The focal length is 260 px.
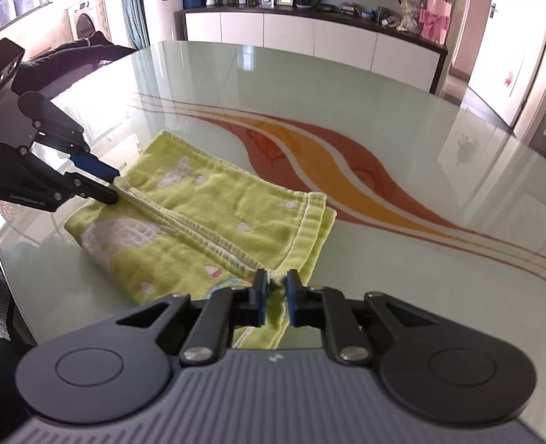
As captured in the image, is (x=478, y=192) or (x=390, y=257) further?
(x=478, y=192)

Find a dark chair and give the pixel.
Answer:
[66,63]

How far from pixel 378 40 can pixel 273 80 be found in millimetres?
1239

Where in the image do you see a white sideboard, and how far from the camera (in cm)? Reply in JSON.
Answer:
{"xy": [310, 31], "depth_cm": 134.4}

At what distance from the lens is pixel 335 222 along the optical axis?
0.779 ft

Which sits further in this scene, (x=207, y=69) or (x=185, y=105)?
(x=207, y=69)

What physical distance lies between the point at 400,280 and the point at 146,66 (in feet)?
2.185

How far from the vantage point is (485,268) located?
0.669 ft

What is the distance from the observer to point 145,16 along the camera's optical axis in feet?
5.524

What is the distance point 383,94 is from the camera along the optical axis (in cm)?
41.6

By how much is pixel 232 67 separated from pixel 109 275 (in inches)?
18.36

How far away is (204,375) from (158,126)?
1.178 feet

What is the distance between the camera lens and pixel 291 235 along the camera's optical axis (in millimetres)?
209

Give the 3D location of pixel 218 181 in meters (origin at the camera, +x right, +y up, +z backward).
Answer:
(-0.051, 0.038, -0.242)

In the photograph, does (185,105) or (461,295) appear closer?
(461,295)

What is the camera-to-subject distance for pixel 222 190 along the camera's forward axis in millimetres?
237

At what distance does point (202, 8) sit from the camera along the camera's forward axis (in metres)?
1.566

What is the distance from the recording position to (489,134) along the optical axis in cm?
37.1

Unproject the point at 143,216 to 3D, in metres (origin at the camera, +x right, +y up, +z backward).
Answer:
(-0.101, 0.003, -0.190)
